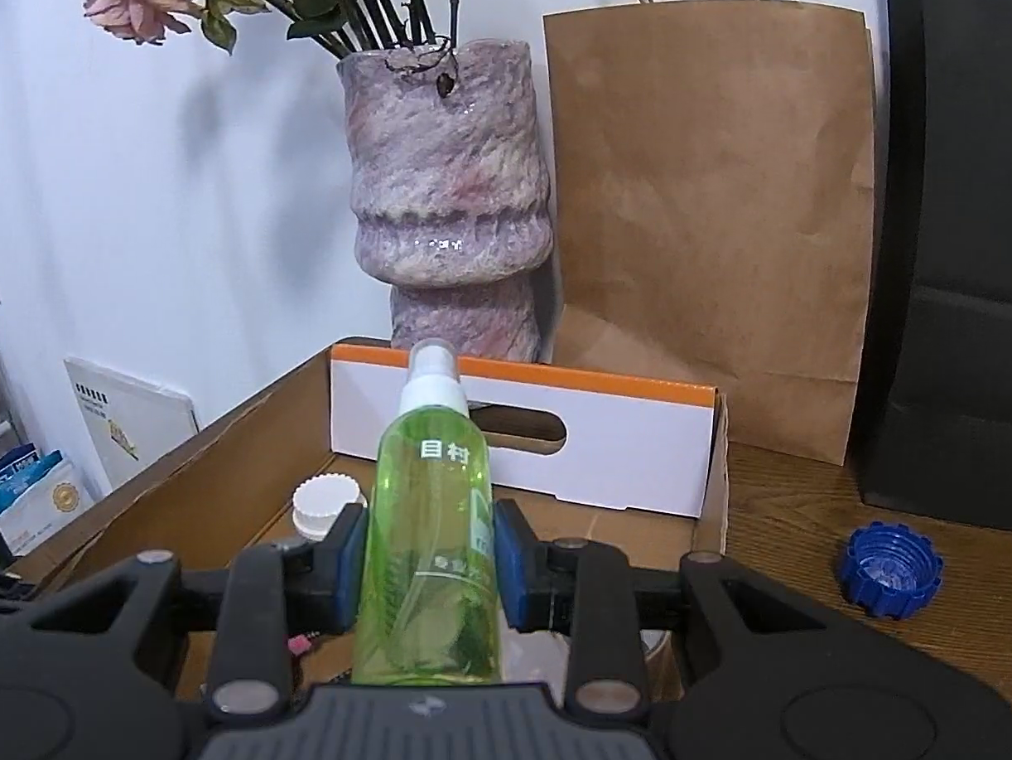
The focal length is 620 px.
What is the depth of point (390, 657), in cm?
10.1
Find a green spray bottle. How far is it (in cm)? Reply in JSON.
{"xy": [431, 535], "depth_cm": 11.8}
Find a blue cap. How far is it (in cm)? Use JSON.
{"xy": [894, 570], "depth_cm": 21.4}
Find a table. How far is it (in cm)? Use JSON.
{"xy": [930, 617], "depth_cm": 19.8}
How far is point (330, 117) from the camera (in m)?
0.51
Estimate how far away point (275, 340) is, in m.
0.67
